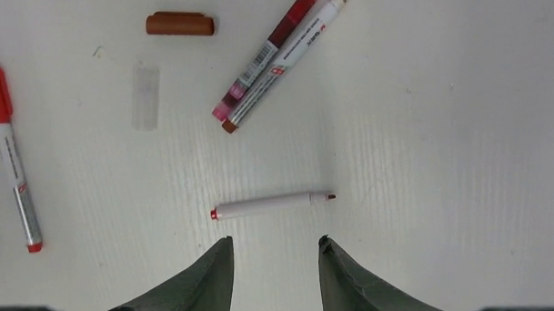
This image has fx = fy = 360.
Which way does the red-capped pen seen at (0,103) slide in the picture if it's pulled toward the brown pen cap seen at (164,23), left or right? right
Cropping away the half of the image without the red-capped pen seen at (0,103), which half would be kept, right or left? left
Which way, right or left, should you tell someone standing in front of the camera and facing it to turn so the brown pen cap seen at (164,23) is straight ahead? right
